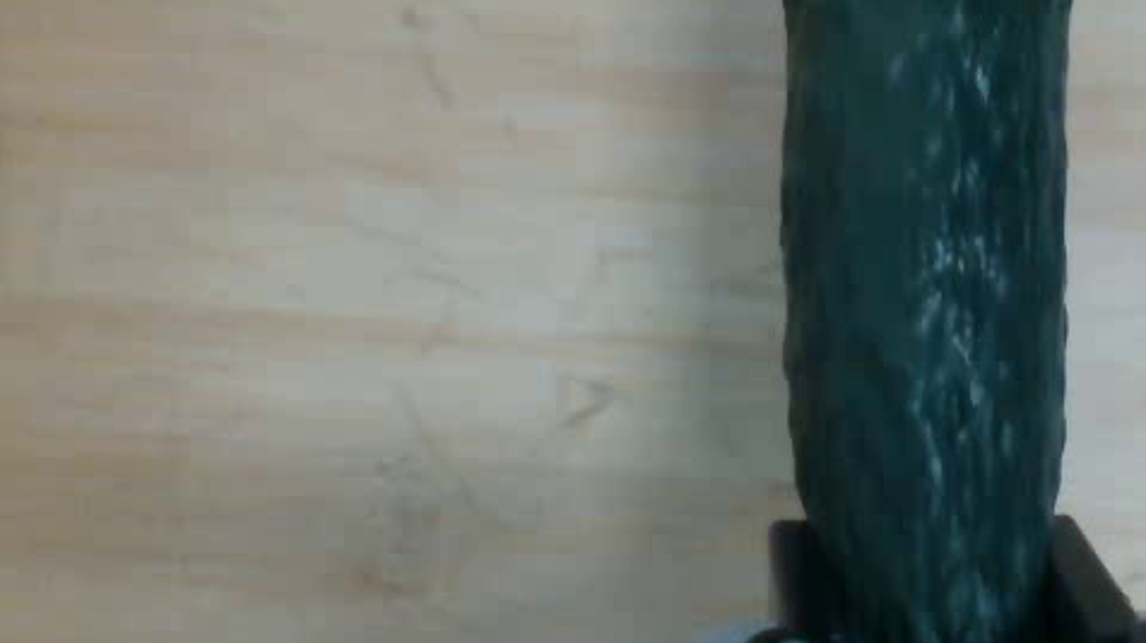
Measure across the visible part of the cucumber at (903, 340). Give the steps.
Physical span ≈ 3.3 cm
Edges: (786, 338), (1065, 343)
Span in the image = sqrt((1065 - 786)^2 + (343 - 338)^2) = 279 px
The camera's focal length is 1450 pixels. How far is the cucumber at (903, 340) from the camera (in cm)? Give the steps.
Depth = focal length * physical span / span in the image = 1450 * 3.3 / 279 = 17.2 cm
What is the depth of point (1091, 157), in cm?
23.4
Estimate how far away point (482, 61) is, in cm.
24.3
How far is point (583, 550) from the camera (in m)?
0.232
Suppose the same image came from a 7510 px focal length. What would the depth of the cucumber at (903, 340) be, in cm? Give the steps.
Depth = focal length * physical span / span in the image = 7510 * 3.3 / 279 = 88.8 cm
